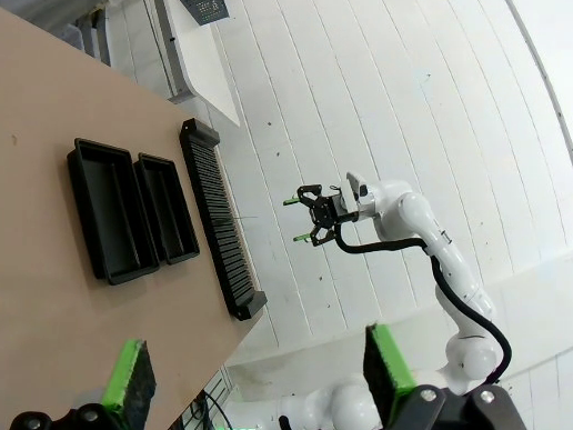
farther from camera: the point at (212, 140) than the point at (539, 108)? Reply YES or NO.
NO.

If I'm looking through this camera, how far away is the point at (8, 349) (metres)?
Roughly 0.29 m.

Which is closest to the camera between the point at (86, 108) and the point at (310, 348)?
The point at (86, 108).

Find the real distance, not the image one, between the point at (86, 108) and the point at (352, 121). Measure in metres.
Roughly 1.72 m.

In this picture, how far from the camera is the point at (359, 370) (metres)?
Roughly 1.94 m.

